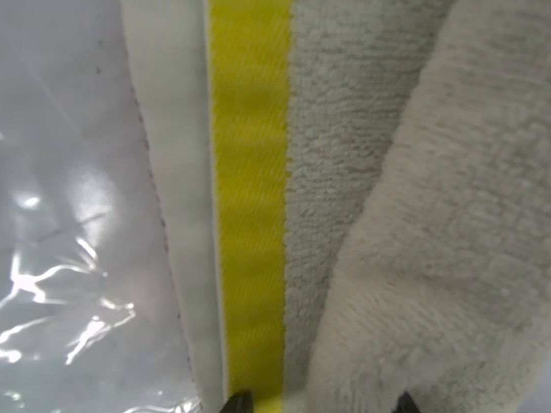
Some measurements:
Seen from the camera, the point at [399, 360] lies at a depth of 7.1 cm.
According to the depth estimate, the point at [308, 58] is 7.4 cm from the camera.
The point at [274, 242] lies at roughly 8.7 cm from the camera.
